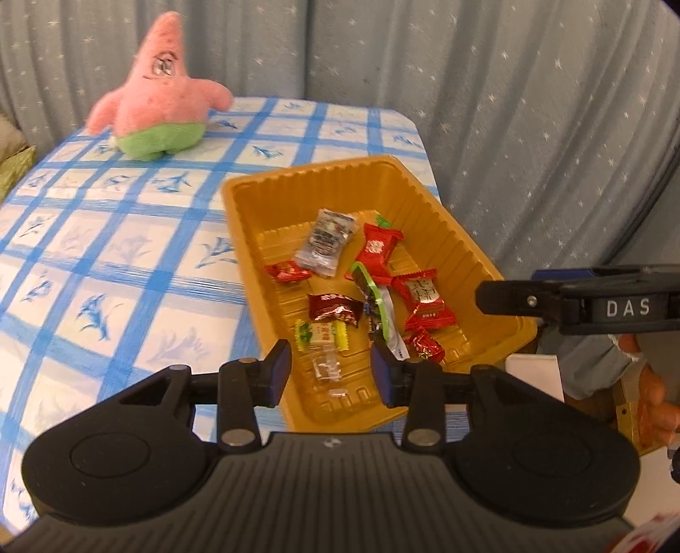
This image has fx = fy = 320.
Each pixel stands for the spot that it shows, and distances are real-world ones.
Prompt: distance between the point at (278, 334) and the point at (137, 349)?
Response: About 6.0 inches, straight-line.

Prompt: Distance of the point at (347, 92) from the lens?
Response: The camera is 28.0 inches from the point at (347, 92).

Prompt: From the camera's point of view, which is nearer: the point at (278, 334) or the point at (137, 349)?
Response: The point at (278, 334).

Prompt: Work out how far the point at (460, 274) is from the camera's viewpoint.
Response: The depth is 11.6 inches.

